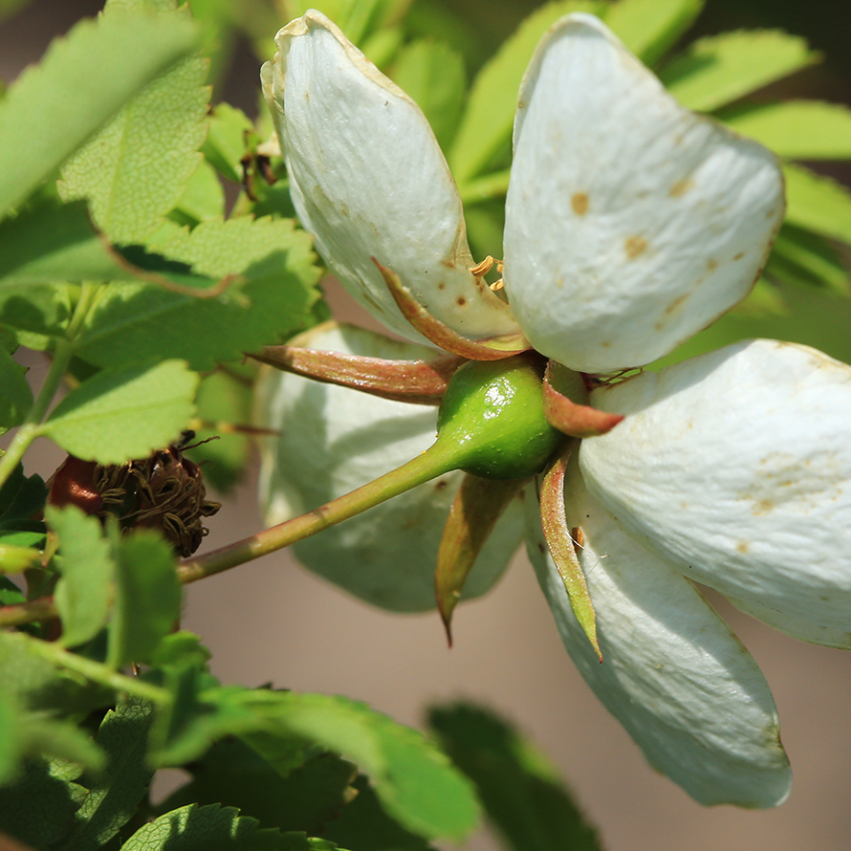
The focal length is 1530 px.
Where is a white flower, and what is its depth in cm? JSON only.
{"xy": [607, 302], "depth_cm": 7.9}
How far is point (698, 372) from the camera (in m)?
0.081
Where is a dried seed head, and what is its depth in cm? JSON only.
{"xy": [141, 494], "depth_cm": 8.8}
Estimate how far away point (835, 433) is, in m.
0.076
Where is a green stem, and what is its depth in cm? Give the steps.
Pixel: (322, 514)
Edge pixels: (181, 579), (456, 453)
Apparent size = √((456 − 181)² + (579 − 453)²) = 302 px
Physical size ≈ 1.6 cm
Distance = focal length × physical size / apparent size = 1530 × 1.6 / 302 = 8.1 cm
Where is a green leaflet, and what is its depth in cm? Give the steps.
Pixel: (347, 737)
Edge pixels: (196, 696), (476, 804)
Apparent size = √((476 − 196)² + (804 − 696)²) = 300 px
Physical size ≈ 1.3 cm
Distance = focal length × physical size / apparent size = 1530 × 1.3 / 300 = 6.6 cm
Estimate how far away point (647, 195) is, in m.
0.075
